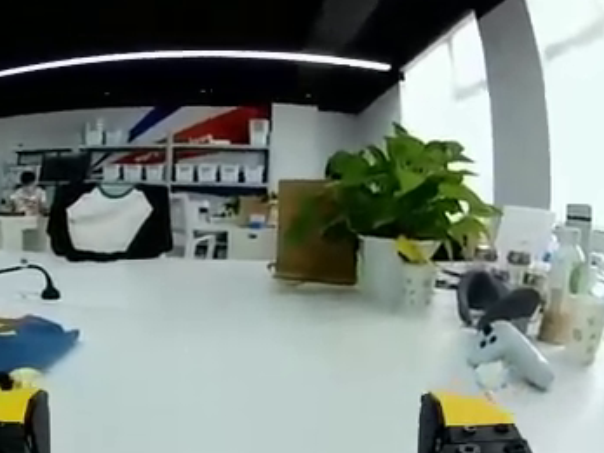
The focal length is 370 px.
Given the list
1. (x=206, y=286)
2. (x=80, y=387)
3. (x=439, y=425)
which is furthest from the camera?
(x=206, y=286)

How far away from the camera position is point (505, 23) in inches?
84.33

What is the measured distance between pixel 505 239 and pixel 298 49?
3.662 metres

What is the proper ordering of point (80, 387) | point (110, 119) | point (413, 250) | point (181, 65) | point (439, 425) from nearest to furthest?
point (439, 425)
point (80, 387)
point (413, 250)
point (181, 65)
point (110, 119)

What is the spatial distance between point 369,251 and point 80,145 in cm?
541.6

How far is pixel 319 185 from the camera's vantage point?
2.930 feet

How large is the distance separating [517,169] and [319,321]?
2324mm

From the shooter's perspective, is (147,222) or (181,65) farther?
(181,65)

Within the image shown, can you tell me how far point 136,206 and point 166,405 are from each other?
1.066m

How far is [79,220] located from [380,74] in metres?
4.284

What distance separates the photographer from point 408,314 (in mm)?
637

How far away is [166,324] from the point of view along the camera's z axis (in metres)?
0.503

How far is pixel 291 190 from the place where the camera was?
935 mm

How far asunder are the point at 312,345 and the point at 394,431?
8.42 inches

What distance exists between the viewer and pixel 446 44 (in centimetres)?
312.7

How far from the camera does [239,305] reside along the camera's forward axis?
0.651 m

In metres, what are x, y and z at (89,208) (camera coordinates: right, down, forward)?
(-0.761, -0.069, 1.167)

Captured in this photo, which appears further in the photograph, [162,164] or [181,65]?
[162,164]

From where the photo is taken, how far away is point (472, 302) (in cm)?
59.1

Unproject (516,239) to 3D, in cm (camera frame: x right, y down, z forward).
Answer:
(60.5, 3.4, 90.2)

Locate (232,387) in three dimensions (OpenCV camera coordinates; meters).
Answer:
(-0.065, 0.161, 0.336)

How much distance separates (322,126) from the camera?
5.414 meters

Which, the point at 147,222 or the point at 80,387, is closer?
the point at 80,387
